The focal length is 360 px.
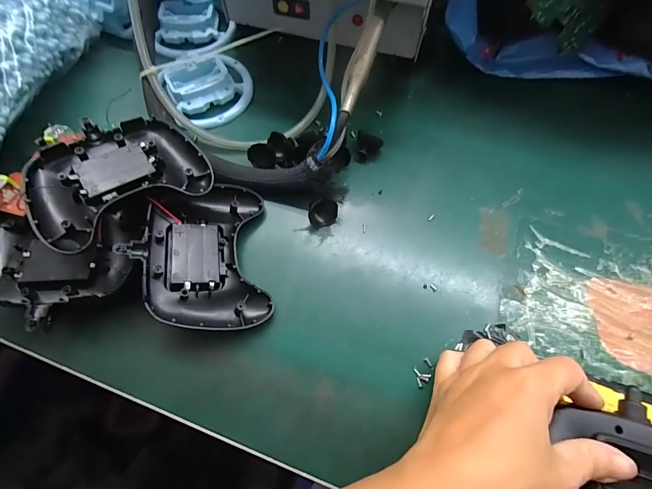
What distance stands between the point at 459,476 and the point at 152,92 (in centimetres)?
38.5

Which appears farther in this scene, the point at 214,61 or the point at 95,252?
the point at 214,61

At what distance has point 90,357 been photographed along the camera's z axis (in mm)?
273

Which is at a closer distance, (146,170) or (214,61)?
(146,170)

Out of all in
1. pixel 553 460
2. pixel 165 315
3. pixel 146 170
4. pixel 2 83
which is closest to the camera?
pixel 553 460

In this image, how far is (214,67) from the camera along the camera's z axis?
375 millimetres

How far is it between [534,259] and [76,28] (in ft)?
1.686

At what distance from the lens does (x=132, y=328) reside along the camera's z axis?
0.278 m

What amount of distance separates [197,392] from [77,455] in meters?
0.570

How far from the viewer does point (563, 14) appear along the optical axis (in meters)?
0.346

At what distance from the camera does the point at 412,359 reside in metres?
0.268

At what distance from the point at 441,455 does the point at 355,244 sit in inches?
6.72

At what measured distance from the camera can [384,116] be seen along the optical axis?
1.220ft

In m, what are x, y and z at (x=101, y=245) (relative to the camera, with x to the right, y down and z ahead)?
(-0.172, 0.001, 0.278)

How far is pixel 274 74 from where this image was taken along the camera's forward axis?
1.304 feet

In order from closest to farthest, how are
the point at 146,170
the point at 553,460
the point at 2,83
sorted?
the point at 553,460 → the point at 146,170 → the point at 2,83

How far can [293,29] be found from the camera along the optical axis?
15.27 inches

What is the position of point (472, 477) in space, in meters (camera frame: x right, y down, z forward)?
(0.065, 0.103, 0.160)

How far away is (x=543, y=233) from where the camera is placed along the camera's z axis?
0.320 metres

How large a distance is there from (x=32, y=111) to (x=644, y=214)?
1.911 ft

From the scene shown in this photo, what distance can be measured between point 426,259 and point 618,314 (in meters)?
0.156

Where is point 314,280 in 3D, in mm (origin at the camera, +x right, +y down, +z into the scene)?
(-9, 29, 294)

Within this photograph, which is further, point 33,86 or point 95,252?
point 33,86
